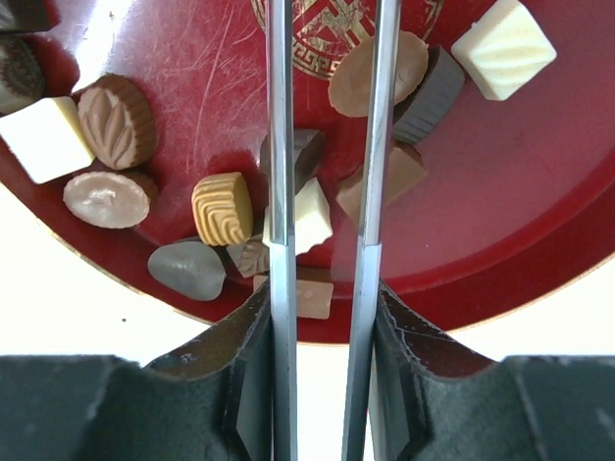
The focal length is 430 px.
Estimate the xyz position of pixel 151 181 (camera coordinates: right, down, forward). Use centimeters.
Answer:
(-6.5, -2.0, 18.1)

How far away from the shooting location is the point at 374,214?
0.095m

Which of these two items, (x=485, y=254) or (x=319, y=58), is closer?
(x=319, y=58)

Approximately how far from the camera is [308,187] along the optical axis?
0.174 metres

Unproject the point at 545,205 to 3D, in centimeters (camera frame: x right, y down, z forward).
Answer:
(10.8, -1.1, 18.7)

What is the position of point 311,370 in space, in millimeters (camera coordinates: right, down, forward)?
(3, 81, 245)

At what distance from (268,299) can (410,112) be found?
8.3cm

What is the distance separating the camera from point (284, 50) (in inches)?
3.52

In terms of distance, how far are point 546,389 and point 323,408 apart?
0.248 metres

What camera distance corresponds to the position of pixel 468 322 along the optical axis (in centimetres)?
19.0

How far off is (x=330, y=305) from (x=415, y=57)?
119 mm

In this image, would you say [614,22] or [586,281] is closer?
[614,22]

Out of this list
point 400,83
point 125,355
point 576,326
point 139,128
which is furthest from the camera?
point 125,355

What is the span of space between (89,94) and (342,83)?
92mm

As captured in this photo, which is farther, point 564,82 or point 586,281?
point 586,281

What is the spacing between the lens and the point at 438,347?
2.90 inches

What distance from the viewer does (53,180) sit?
0.179 meters

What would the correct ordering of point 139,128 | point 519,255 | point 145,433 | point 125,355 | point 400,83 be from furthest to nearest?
point 125,355 > point 519,255 > point 139,128 > point 400,83 > point 145,433

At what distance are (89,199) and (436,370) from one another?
17.6cm

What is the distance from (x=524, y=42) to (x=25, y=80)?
17.6 cm

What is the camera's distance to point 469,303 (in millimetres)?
195

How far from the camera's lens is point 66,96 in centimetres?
16.6

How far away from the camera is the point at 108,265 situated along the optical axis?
0.186m
